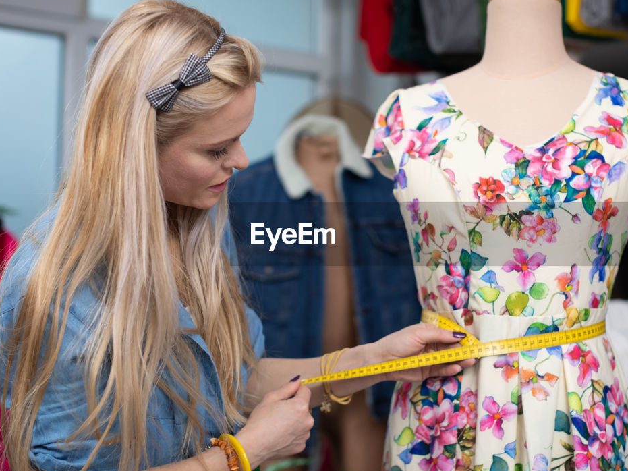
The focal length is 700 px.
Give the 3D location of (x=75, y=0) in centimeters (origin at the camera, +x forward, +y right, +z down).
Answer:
(276, -91, -90)

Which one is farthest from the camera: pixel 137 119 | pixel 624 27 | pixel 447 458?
pixel 624 27

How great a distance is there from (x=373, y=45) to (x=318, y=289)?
954 millimetres

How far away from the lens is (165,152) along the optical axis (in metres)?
1.04

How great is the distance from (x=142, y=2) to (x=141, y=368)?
52 cm

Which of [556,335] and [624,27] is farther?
[624,27]

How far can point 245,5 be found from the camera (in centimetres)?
328

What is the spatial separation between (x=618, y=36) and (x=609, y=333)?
2.89 ft

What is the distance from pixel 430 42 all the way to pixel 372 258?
74 centimetres

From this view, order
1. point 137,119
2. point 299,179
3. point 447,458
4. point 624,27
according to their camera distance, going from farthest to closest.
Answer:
point 299,179, point 624,27, point 447,458, point 137,119

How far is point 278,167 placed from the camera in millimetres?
2373

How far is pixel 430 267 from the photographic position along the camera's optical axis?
125 cm

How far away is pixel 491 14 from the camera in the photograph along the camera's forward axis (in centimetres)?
130

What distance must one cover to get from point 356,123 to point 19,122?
124cm

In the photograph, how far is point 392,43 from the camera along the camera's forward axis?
8.15 feet

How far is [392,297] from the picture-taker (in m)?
2.38

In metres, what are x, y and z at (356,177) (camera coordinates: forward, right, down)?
(2.43, 0.15, -0.20)

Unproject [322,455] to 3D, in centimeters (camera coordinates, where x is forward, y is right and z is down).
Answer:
(277, 3, 87)

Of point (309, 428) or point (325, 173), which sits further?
point (325, 173)

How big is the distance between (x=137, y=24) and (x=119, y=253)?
32 centimetres

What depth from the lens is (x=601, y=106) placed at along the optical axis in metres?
1.18

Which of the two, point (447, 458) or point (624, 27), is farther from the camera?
point (624, 27)

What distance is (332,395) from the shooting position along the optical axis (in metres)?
1.29
